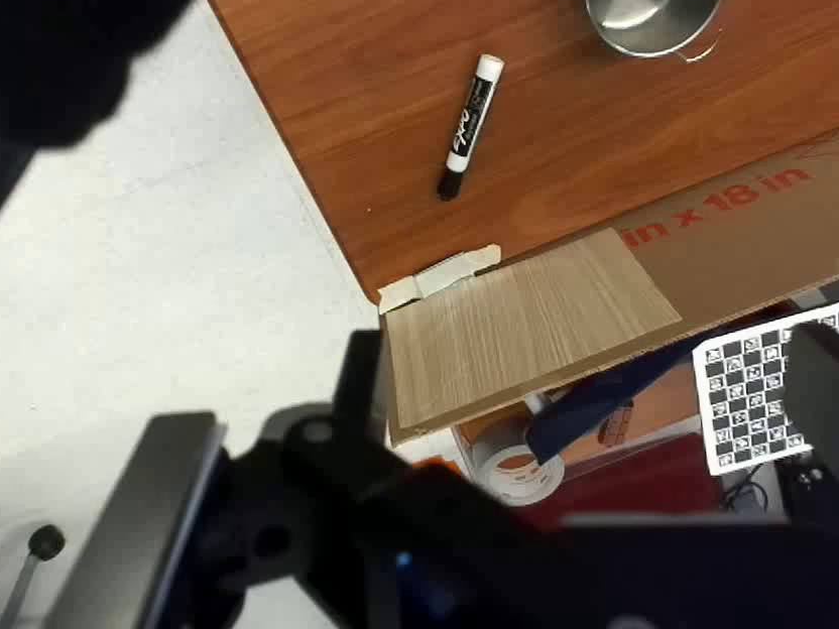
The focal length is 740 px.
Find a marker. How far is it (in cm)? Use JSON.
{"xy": [471, 126], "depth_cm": 58.1}
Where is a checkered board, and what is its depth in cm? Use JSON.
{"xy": [743, 398], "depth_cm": 71.5}
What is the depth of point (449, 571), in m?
0.08
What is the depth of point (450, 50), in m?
0.56
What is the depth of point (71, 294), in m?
1.49
